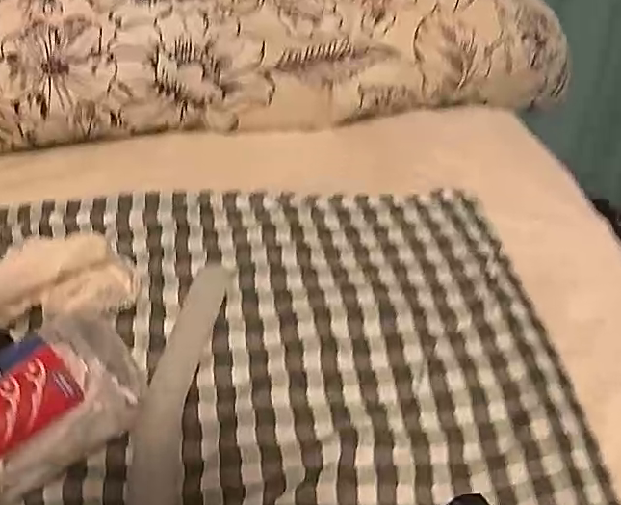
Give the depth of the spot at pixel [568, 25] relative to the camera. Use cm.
~126.4 centimetres.
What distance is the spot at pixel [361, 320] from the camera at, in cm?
~32.9 centimetres.
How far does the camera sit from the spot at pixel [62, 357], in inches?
~9.0 inches.
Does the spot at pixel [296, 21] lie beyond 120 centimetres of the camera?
No.
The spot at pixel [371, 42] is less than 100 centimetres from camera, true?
Yes.
